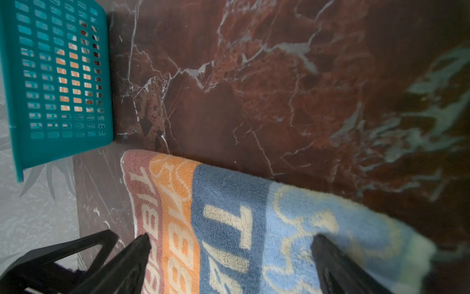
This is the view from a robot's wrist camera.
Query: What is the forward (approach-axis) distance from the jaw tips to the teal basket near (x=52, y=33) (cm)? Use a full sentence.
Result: Depth-wise, along the approach, the teal basket near (x=52, y=33) lies in front of the fingers by 17.3 cm.
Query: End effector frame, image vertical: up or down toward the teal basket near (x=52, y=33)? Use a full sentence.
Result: To point right at the teal basket near (x=52, y=33), the image-frame shift for the gripper is up.
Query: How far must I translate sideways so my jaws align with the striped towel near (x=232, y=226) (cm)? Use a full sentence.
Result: The TCP must translate sideways to align with the striped towel near (x=232, y=226), by 0.4 cm to the right.
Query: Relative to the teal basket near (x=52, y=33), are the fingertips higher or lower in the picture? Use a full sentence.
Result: The fingertips are lower in the picture.
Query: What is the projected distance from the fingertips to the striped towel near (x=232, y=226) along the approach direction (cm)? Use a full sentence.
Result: Moving straight along its axis, the tool tip reaches the level of the striped towel near (x=232, y=226) after 2.2 cm.
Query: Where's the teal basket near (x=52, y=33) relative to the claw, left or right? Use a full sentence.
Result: The teal basket near (x=52, y=33) is positioned to the gripper's left.
